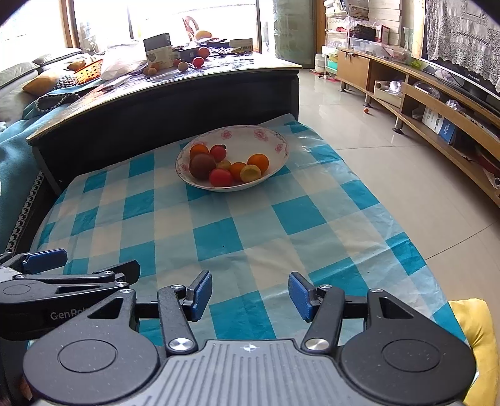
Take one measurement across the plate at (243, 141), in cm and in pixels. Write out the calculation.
True size: about 18.0 cm
Edge pixels: (176, 169), (288, 147)
Size in the image = sqrt((288 - 176)^2 + (169 - 147)^2) = 114 px
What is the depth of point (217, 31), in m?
1.926
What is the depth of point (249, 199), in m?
0.329
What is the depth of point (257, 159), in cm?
33.3
